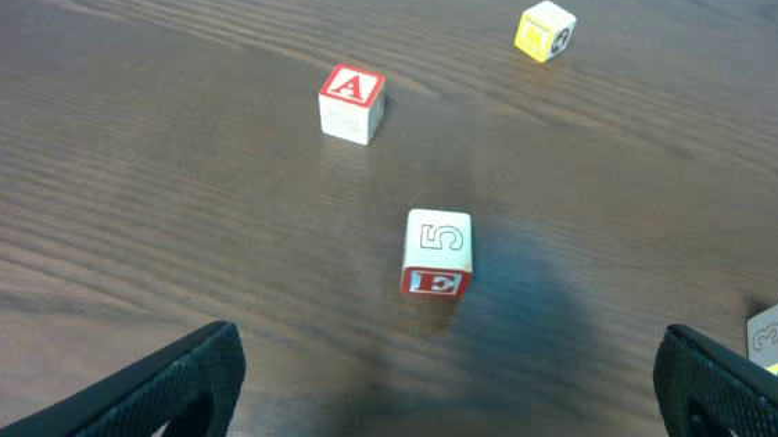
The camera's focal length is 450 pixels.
Which way would a fan aimed from the cube at (351, 95) at the drawing at (770, 333) push the air, left or right as seen by the camera? Right.
If the drawing at (770, 333) were packed so it is in the same image column as the cube at (351, 95), would that mean pushing it right? No.
